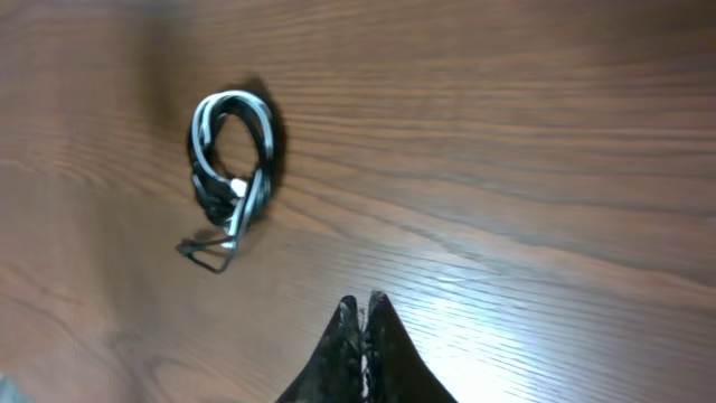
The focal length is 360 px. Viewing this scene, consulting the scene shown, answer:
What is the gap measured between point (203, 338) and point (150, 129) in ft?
0.76

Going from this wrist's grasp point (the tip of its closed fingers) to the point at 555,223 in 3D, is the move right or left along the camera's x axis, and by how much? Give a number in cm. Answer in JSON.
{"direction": "right", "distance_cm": 11.3}

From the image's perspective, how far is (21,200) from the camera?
0.59 metres

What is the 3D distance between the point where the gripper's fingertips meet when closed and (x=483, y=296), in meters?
0.16

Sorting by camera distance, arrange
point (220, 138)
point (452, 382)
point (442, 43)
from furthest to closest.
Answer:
point (220, 138) > point (452, 382) > point (442, 43)

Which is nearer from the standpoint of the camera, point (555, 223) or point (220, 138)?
point (555, 223)

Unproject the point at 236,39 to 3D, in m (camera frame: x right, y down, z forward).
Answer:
(-0.102, -0.138, 0.311)

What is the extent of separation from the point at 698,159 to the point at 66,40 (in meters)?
0.64

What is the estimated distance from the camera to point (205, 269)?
0.37 meters

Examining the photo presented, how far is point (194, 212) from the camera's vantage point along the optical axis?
1.199 feet

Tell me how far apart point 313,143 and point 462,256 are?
0.14m

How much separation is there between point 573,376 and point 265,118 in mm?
269

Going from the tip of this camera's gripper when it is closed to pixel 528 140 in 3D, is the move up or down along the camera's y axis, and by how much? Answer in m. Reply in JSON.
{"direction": "up", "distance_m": 0.069}

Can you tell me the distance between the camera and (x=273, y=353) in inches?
12.94

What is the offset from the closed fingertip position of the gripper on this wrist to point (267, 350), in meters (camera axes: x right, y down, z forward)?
(-0.080, 0.104, 0.238)

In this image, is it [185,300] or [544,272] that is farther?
[185,300]

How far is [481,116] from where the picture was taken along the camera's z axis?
0.22m

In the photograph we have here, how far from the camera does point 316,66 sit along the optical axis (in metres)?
0.27

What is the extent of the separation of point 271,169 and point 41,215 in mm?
499

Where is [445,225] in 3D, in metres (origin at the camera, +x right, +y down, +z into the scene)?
(0.059, 0.017, 0.235)

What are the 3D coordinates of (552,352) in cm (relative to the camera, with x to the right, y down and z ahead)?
(11.6, 8.9, 21.1)

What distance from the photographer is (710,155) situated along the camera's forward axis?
6.57 inches

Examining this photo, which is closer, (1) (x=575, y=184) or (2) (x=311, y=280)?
(1) (x=575, y=184)

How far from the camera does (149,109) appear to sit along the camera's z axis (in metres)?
0.39

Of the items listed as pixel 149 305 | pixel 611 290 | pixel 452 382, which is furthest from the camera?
pixel 149 305

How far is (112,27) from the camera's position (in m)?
0.41

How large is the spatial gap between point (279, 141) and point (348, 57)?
0.289 ft
